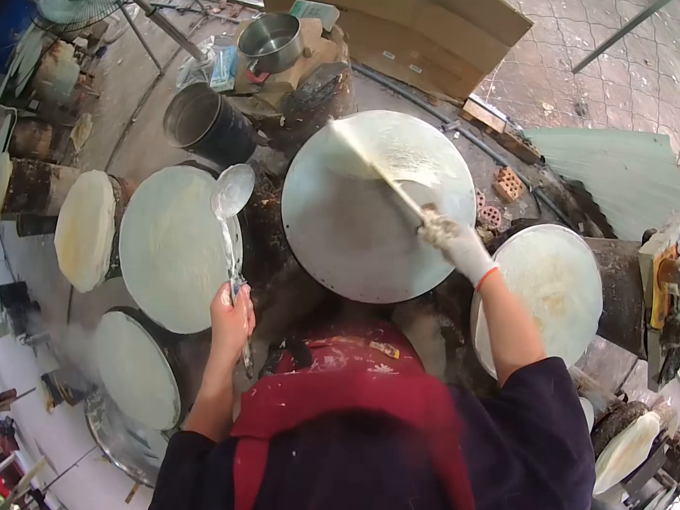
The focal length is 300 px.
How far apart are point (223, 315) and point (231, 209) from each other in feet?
0.579

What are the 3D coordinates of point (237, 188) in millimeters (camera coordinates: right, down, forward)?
(-169, -107, 452)

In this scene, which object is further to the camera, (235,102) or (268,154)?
(268,154)

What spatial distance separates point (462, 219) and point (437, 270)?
0.117 m

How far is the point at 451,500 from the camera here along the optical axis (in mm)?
149

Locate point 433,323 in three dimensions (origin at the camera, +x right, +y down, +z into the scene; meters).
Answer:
(0.433, 0.321, 1.306)

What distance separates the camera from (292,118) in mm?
662

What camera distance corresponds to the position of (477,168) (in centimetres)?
123.5

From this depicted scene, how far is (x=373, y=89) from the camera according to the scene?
49.08 inches

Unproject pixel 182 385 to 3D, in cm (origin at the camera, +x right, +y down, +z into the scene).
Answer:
(-41.9, 33.2, 63.2)

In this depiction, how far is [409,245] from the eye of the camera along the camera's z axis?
1.792ft

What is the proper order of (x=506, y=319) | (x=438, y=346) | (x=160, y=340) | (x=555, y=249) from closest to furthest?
1. (x=506, y=319)
2. (x=555, y=249)
3. (x=160, y=340)
4. (x=438, y=346)

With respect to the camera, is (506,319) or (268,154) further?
(268,154)

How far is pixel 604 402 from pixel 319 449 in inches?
46.01

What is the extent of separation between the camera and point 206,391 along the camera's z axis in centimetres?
36.6

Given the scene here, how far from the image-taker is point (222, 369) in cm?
38.0

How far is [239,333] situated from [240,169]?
247mm

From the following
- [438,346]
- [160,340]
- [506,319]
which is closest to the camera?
[506,319]

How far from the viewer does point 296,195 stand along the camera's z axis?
0.565m

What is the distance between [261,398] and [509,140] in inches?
58.37

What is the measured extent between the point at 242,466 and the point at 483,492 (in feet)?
0.625

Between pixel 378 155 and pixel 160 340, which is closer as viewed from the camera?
pixel 378 155

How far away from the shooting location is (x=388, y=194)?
0.537 m
